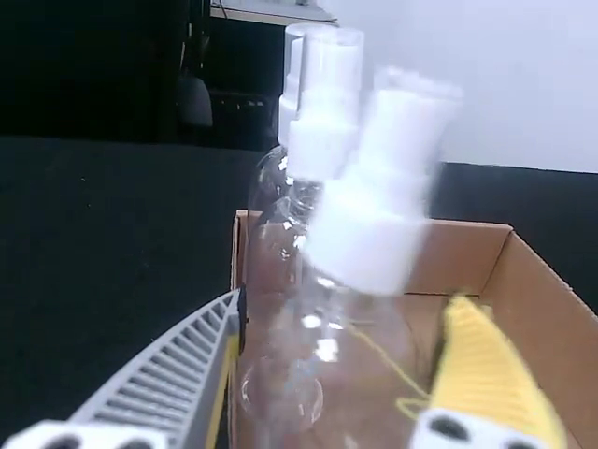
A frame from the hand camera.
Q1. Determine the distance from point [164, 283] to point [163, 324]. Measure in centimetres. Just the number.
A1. 3.0

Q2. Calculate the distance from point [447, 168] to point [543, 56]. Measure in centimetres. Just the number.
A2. 58.5

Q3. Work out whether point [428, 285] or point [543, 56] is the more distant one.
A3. point [543, 56]

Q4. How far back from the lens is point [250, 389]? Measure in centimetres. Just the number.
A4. 19.3

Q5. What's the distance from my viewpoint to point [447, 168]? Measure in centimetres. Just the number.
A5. 45.1

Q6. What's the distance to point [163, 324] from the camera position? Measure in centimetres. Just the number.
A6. 21.8

